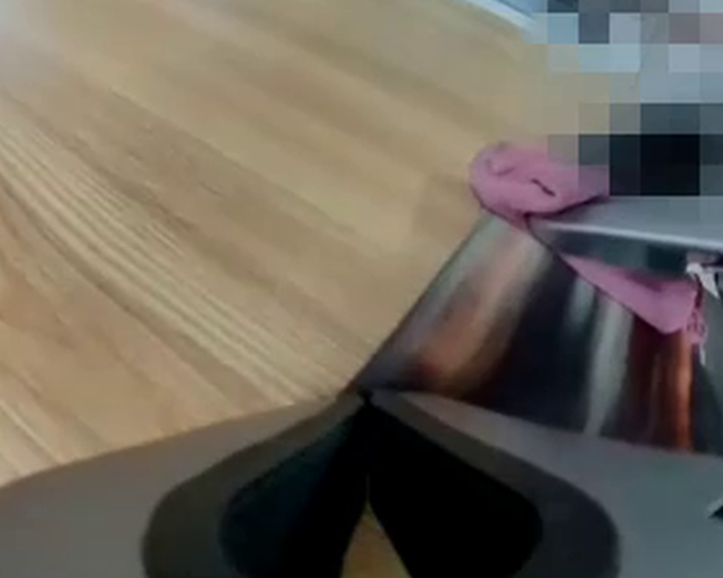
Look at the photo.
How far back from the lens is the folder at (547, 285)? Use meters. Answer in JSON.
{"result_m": null}
Estimate the real-world distance between the spot at pixel (344, 305) and the cloth at (520, 176). Use meters. Answer in JSON.
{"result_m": 0.102}
